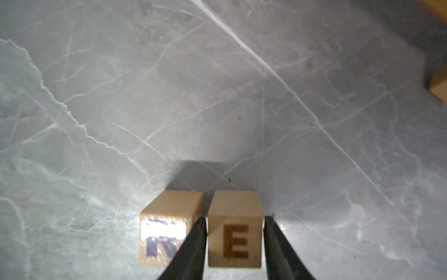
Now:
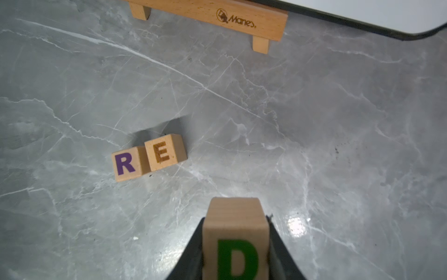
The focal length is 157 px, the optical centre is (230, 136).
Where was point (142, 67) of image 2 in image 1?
[219, 49]
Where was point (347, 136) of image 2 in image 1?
out of view
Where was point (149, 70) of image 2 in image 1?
[231, 59]
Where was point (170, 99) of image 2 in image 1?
[254, 124]
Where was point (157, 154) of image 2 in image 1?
[228, 242]
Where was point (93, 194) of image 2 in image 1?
[89, 234]
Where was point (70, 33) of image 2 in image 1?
out of view
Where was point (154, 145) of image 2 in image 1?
[226, 227]
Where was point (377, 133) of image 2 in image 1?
out of view
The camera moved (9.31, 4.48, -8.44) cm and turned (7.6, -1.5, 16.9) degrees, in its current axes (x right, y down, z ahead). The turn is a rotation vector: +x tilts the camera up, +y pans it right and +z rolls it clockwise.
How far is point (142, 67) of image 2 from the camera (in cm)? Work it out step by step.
Same point in image 1: (219, 49)
Lens distortion: small, but non-square pixels can throw off triangulation
Estimated depth ≈ 19.7 cm
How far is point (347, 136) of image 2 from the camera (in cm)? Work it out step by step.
Same point in image 1: out of view, so can't triangulate
Estimated depth ≈ 18.2 cm
